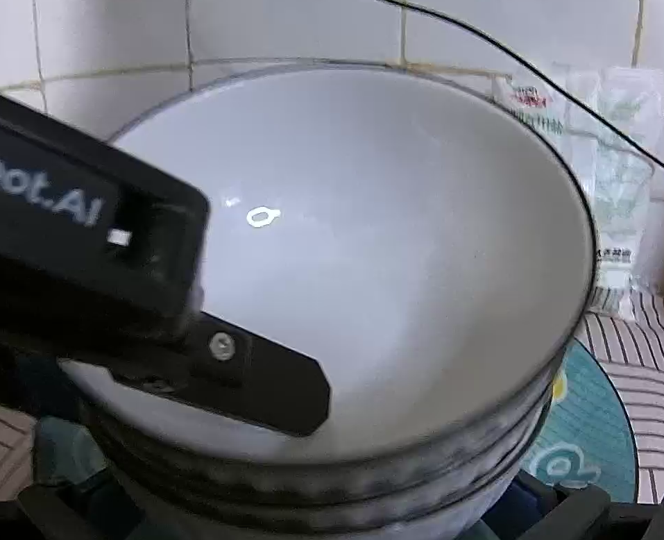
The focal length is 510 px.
Subtracting the depth of the surface at (x=48, y=509) from that of the surface at (x=400, y=116) gives 6.9 centimeters.
From the viewpoint of this photo, the surface at (x=591, y=469) is 14.4 centimeters away.
In this image, the depth of the surface at (x=554, y=115) is roughly 26.6 centimeters.
The image puts the surface at (x=452, y=37) at a depth of 29.5 centimeters.
The estimated depth of the surface at (x=488, y=95) from the camera is 30.6 centimeters.
Seen from the camera, the surface at (x=619, y=388) lies at a depth of 23.7 centimeters.
